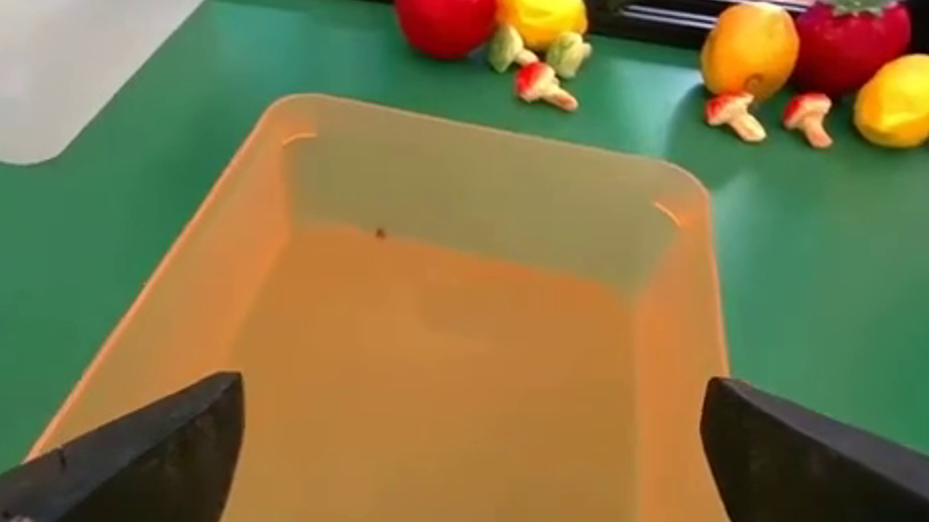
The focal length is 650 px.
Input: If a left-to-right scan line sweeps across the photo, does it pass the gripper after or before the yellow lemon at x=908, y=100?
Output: before
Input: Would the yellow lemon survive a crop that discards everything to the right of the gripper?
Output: no
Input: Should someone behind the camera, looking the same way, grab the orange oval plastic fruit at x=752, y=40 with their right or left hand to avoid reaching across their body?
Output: right
